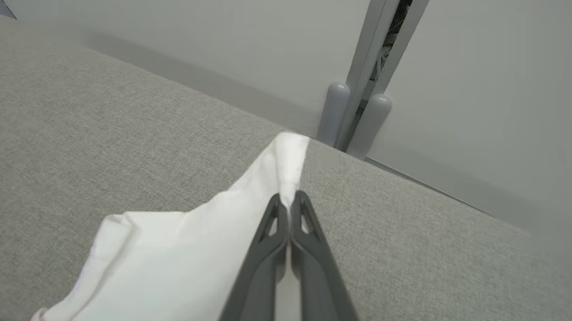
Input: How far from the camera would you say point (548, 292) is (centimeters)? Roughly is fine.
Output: The camera is 16 cm from point (548, 292).
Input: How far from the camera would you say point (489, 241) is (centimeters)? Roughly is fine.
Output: The camera is 19 cm from point (489, 241).
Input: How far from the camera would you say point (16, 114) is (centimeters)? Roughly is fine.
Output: The camera is 23 cm from point (16, 114).
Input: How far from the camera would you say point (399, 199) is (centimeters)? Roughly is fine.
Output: The camera is 20 cm from point (399, 199).
